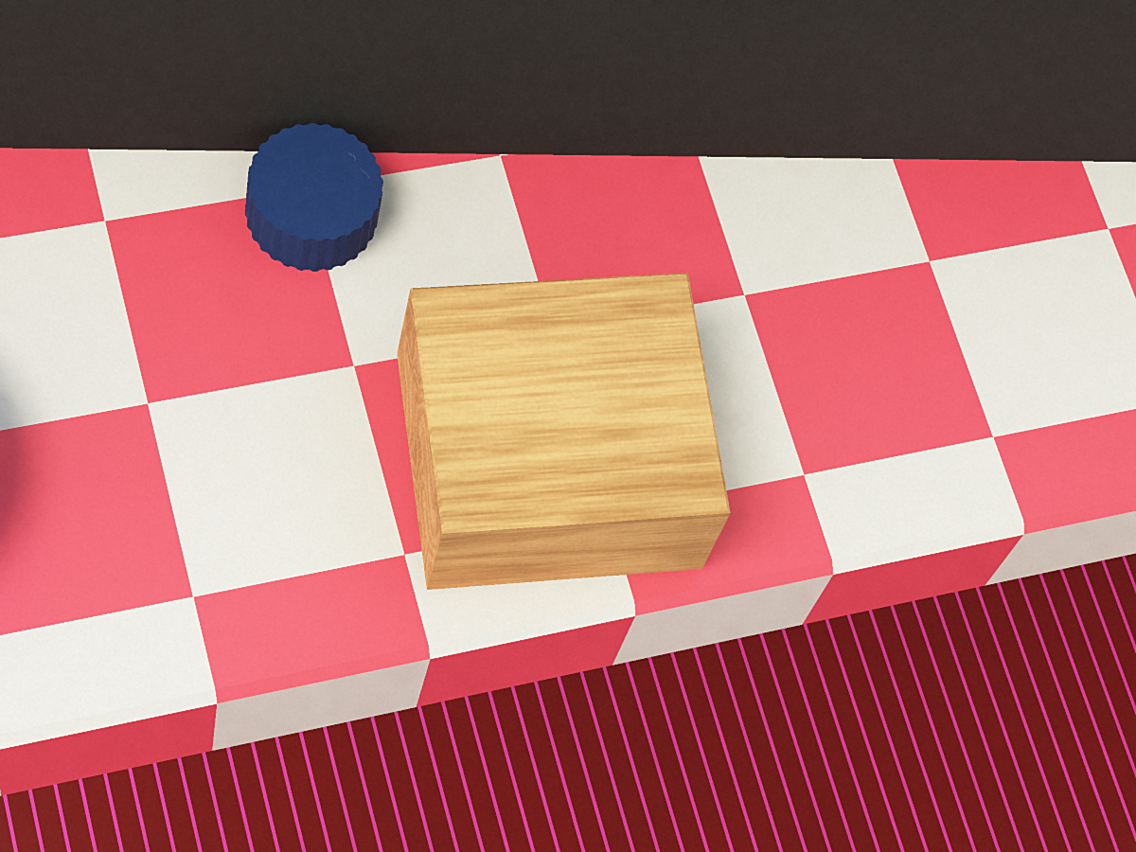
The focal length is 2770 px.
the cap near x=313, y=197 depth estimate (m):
0.51
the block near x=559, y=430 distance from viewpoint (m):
0.49
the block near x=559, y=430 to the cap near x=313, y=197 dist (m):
0.07
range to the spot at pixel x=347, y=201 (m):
0.52
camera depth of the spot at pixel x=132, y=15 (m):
0.49
